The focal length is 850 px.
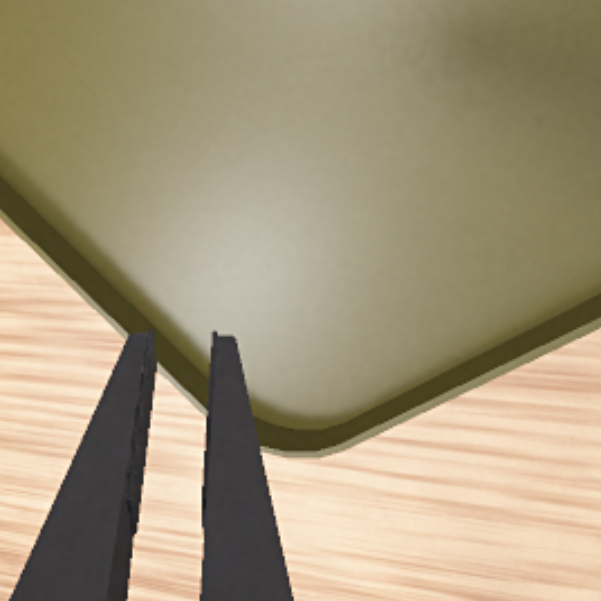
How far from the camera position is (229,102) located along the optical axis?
24.0 cm

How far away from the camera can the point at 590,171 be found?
22.2 centimetres

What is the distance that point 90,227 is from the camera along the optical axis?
283 mm

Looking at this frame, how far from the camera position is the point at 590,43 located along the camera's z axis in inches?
7.98

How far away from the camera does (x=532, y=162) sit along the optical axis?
225 mm

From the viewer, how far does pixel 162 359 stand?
297 millimetres

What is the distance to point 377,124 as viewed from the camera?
0.231 meters
